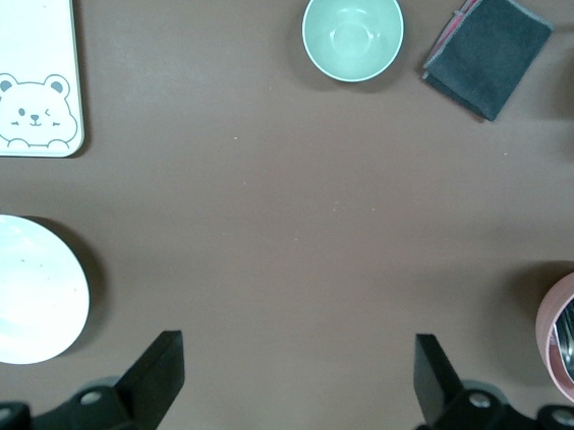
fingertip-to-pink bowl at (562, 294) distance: 17.6 in
